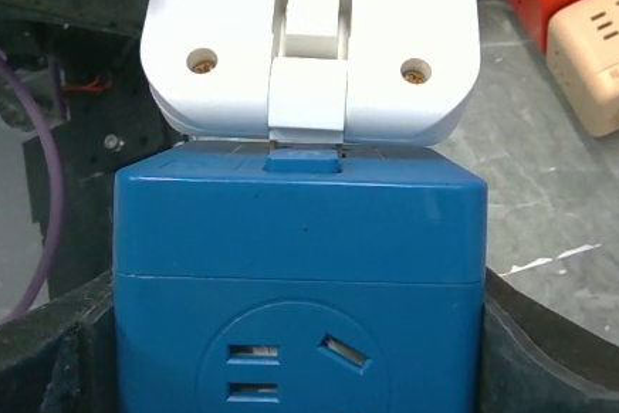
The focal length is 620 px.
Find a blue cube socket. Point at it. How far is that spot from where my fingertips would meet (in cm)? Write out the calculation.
Where the fingertips would meet: pixel (308, 252), depth ≈ 14.9 cm
Blue cube socket: pixel (301, 251), depth ≈ 9.2 cm
Ahead = object depth - fingertip depth = 9.2 - 14.9 = -5.7 cm
Right of the fingertips ≈ 0.1 cm
Down from the fingertips ≈ -0.7 cm
Total distance = √(ahead² + right² + down²) = √((-5.7)² + 0.1² + (-0.7)²) = 5.7 cm
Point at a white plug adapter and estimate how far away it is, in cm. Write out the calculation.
Position in the image: (310, 36)
Opposite edges: (148, 8), (477, 23)
Span in the image = √((477 - 148)² + (23 - 8)²) = 329 px
Actual span ≈ 6.4 cm
Distance from the camera = focal length · actual span / span in the image = 620 · 6.4 / 329 = 12.1 cm
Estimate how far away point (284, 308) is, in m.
0.093
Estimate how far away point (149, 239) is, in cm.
9.3
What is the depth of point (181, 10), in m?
0.119
